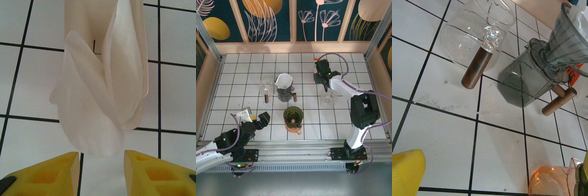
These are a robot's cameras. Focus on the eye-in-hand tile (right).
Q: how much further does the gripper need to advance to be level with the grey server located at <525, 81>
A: Approximately 19.4 cm.
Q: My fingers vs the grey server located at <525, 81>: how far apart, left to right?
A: 3.8 cm right.
